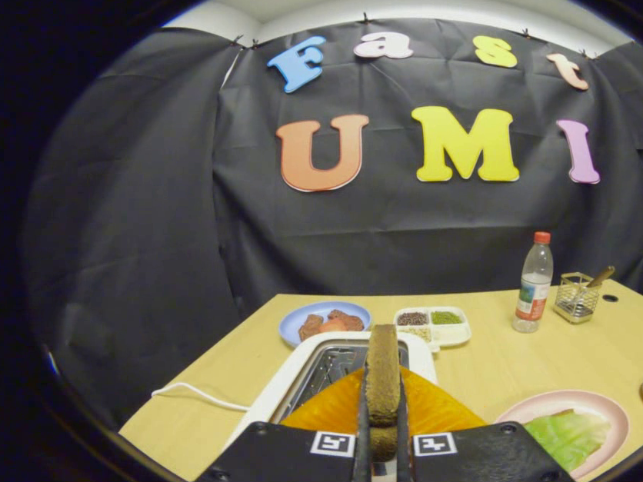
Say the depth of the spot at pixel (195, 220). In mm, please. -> 759 mm
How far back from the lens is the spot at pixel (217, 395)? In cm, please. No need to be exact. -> 31 cm
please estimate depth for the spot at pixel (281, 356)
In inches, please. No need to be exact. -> 17 in
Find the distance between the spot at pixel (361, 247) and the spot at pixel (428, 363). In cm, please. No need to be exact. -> 65 cm
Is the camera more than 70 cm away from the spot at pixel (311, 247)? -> yep
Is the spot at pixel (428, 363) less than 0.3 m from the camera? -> yep
